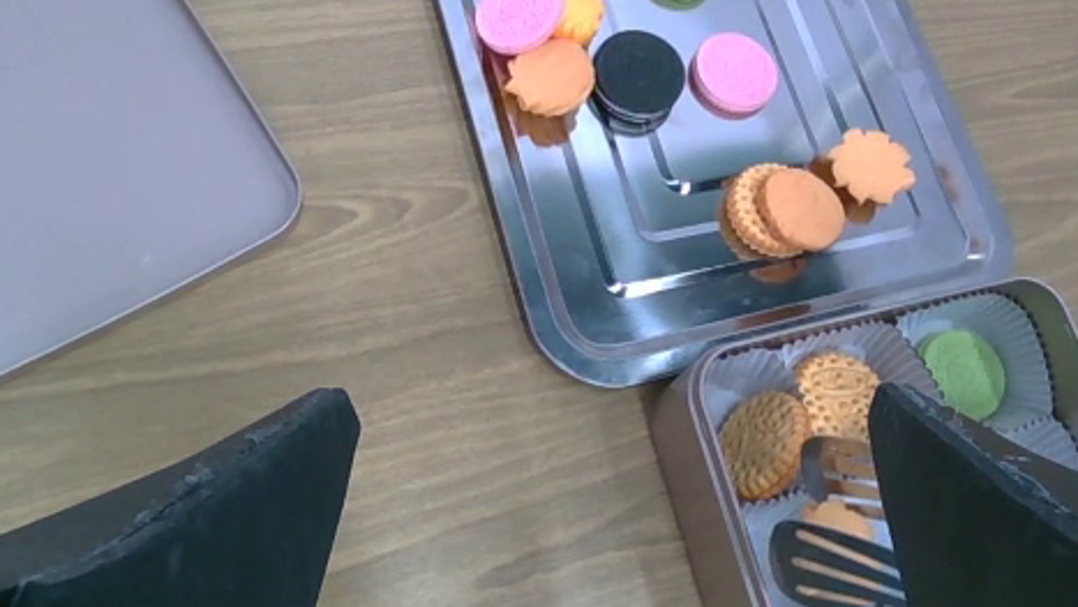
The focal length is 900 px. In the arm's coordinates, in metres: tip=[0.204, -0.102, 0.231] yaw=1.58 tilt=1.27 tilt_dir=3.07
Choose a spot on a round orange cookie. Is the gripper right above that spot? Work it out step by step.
Round orange cookie: pixel (762, 439)
Where the gripper would land: (474, 554)
Error right in the image ~ 0.110 m
Error up in the image ~ 0.045 m
Image right, in the arm's axes = (cos(yaw), sin(yaw)) = (cos(1.58), sin(1.58)) = (-0.009, 1.000)
Image up, in the arm's axes = (-sin(yaw), cos(yaw)) = (-1.000, -0.009)
Move = error right * image right + error up * image up = 0.110 * (-0.009, 1.000) + 0.045 * (-1.000, -0.009) = (-0.046, 0.110) m
New position = tip + move = (0.204, -0.102) + (-0.046, 0.110) = (0.158, 0.008) m
Length of the move = sqrt((-0.046)**2 + 0.110**2) = 0.119 m
Lined up (within 0.02 m)? 0.119 >= 0.02, so no
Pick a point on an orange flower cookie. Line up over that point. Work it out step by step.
Orange flower cookie: pixel (552, 77)
Where the gripper would land: (474, 554)
Error right in the image ~ 0.022 m
Error up in the image ~ 0.215 m
Image right, in the arm's axes = (cos(yaw), sin(yaw)) = (cos(1.58), sin(1.58)) = (-0.009, 1.000)
Image up, in the arm's axes = (-sin(yaw), cos(yaw)) = (-1.000, -0.009)
Move = error right * image right + error up * image up = 0.022 * (-0.009, 1.000) + 0.215 * (-1.000, -0.009) = (-0.215, 0.020) m
New position = tip + move = (0.204, -0.102) + (-0.215, 0.020) = (-0.011, -0.082) m
Length of the move = sqrt((-0.215)**2 + 0.020**2) = 0.216 m
Lined up to begin with (within 0.02 m)? 0.216 >= 0.02, so no
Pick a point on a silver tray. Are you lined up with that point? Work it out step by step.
Silver tray: pixel (629, 278)
Where the gripper would land: (474, 554)
Error right in the image ~ 0.063 m
Error up in the image ~ 0.124 m
Image right, in the arm's axes = (cos(yaw), sin(yaw)) = (cos(1.58), sin(1.58)) = (-0.009, 1.000)
Image up, in the arm's axes = (-sin(yaw), cos(yaw)) = (-1.000, -0.009)
Move = error right * image right + error up * image up = 0.063 * (-0.009, 1.000) + 0.124 * (-1.000, -0.009) = (-0.125, 0.062) m
New position = tip + move = (0.204, -0.102) + (-0.125, 0.062) = (0.079, -0.040) m
Length of the move = sqrt((-0.125)**2 + 0.062**2) = 0.140 m
Lined up (within 0.02 m)? 0.140 >= 0.02, so no
